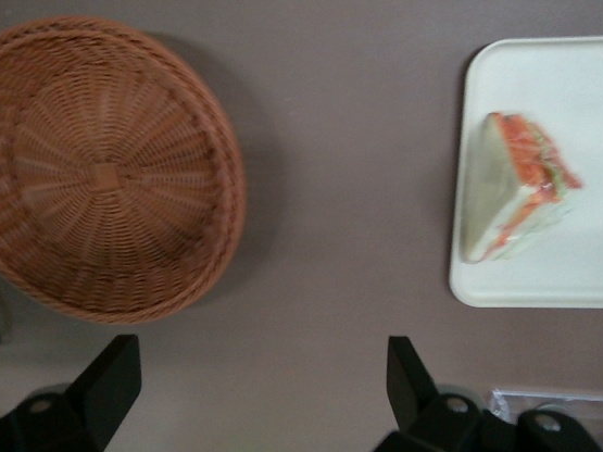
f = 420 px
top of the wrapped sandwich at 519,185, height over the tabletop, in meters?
Its top is 0.107 m up.

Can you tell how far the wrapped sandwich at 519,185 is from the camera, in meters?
Roughly 0.320 m from the viewpoint.

